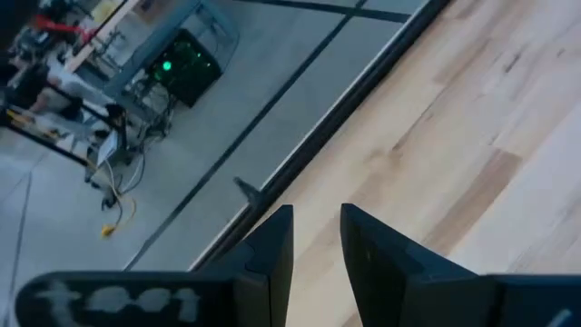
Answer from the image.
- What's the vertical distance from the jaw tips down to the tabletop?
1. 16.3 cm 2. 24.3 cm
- 2
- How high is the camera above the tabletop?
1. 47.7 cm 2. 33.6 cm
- 2
